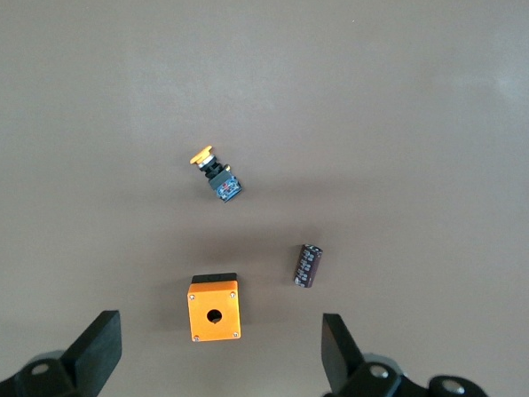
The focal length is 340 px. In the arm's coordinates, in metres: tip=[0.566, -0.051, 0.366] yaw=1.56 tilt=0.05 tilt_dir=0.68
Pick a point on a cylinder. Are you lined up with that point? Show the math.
Cylinder: pixel (307, 265)
Going straight down, the gripper lands at: (230, 199)
Error right in the image ≈ 0.116 m
Error up in the image ≈ -0.101 m
Image right, in the arm's axes = (cos(yaw), sin(yaw)) = (cos(1.56), sin(1.56)) = (0.011, 1.000)
Image up, in the arm's axes = (-sin(yaw), cos(yaw)) = (-1.000, 0.011)
Move = error right × image right + error up × image up = 0.116 × (0.011, 1.000) + (-0.101) × (-1.000, 0.011) = (0.102, 0.115) m
New position = tip + move = (0.566, -0.051) + (0.102, 0.115) = (0.668, 0.064) m
Length of the move = √(0.102² + 0.115²) = 0.154 m
Lined up (within 0.02 m)? 0.154 ≥ 0.02, so no
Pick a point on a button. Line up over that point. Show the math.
Button: pixel (217, 177)
Going straight down, the gripper lands at: (230, 199)
Error right in the image ≈ -0.018 m
Error up in the image ≈ 0.037 m
Image right, in the arm's axes = (cos(yaw), sin(yaw)) = (cos(1.56), sin(1.56)) = (0.011, 1.000)
Image up, in the arm's axes = (-sin(yaw), cos(yaw)) = (-1.000, 0.011)
Move = error right × image right + error up × image up = -0.018 × (0.011, 1.000) + 0.037 × (-1.000, 0.011) = (-0.037, -0.018) m
New position = tip + move = (0.566, -0.051) + (-0.037, -0.018) = (0.529, -0.069) m
Length of the move = √((-0.037)² + (-0.018)²) = 0.041 m
Lined up already (within 0.02 m)? 0.041 ≥ 0.02, so no
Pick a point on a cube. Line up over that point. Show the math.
Cube: pixel (214, 308)
Going straight down, the gripper lands at: (230, 199)
Error right in the image ≈ -0.025 m
Error up in the image ≈ -0.150 m
Image right, in the arm's axes = (cos(yaw), sin(yaw)) = (cos(1.56), sin(1.56)) = (0.011, 1.000)
Image up, in the arm's axes = (-sin(yaw), cos(yaw)) = (-1.000, 0.011)
Move = error right × image right + error up × image up = -0.025 × (0.011, 1.000) + (-0.150) × (-1.000, 0.011) = (0.150, -0.027) m
New position = tip + move = (0.566, -0.051) + (0.150, -0.027) = (0.716, -0.078) m
Length of the move = √(0.150² + (-0.027)²) = 0.152 m
Lined up already (within 0.02 m)? 0.152 ≥ 0.02, so no
